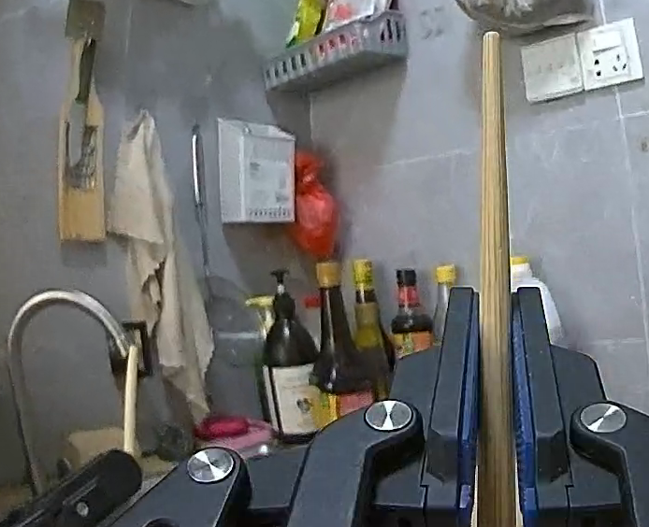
Looking at the spot at (333,442) and the spot at (455,333), the camera sits closer to the spot at (333,442).
The z-distance from the camera to the spot at (165,57) is 865 mm.
The distance separating the spot at (338,15) and the spot at (177,255) is roughly 467 mm.
The distance from the camera to the spot at (338,15) is 896 mm.
The spot at (346,442) sits 81 mm from the camera.
The real-world distance between the spot at (44,425) and the spot at (455,333) is approximately 772 mm.
